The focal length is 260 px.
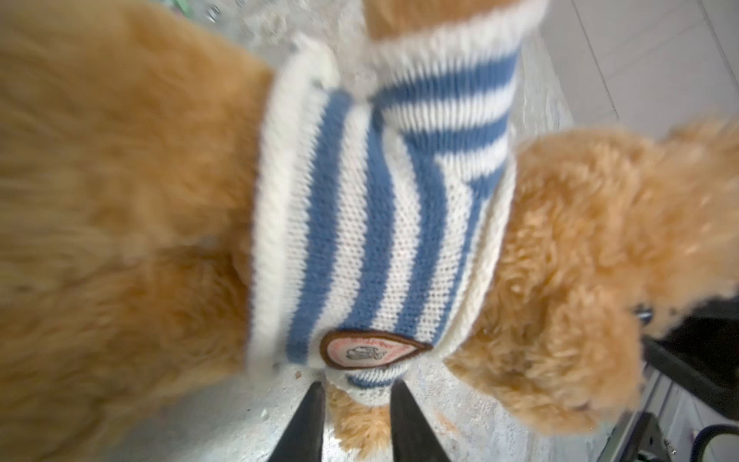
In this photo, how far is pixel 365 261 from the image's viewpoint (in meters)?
0.074

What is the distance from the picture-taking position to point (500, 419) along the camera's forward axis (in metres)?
0.225

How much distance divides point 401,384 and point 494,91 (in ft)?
0.287

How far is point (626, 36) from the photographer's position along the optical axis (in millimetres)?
468

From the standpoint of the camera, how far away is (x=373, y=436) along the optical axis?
0.480 ft

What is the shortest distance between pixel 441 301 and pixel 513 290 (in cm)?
2.3

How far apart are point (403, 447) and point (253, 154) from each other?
79 mm

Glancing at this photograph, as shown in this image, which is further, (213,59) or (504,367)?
(504,367)

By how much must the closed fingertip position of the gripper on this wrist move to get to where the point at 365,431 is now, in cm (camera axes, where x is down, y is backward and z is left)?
(4.6, -5.1, -0.5)

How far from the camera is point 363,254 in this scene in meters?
0.073

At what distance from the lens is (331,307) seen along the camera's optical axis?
3.10 inches

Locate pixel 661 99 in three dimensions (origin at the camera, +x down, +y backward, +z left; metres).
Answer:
(-0.236, -0.447, -0.525)

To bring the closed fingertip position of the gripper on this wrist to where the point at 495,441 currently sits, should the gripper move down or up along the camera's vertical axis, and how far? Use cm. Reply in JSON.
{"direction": "down", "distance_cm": 10.3}

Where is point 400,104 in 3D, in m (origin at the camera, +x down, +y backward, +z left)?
(-0.035, -0.069, -0.012)

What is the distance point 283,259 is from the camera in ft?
0.224

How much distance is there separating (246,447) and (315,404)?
0.082 metres

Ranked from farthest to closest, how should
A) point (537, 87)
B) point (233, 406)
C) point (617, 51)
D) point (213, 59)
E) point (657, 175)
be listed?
1. point (617, 51)
2. point (537, 87)
3. point (233, 406)
4. point (657, 175)
5. point (213, 59)

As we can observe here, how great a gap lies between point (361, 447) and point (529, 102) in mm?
489

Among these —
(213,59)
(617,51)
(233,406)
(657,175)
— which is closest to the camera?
(213,59)

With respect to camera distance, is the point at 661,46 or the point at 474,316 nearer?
the point at 474,316

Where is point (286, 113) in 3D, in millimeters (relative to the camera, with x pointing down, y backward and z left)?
(-30, -63, 17)

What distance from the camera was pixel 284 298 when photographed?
0.242 ft

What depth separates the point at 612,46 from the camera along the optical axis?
483 mm

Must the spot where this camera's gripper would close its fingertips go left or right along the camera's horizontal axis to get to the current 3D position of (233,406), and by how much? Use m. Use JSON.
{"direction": "left", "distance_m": 0.062}

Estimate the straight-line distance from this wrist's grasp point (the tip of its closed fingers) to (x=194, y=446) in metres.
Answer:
0.087

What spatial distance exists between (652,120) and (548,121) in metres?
0.209

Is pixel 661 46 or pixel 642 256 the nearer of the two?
pixel 642 256
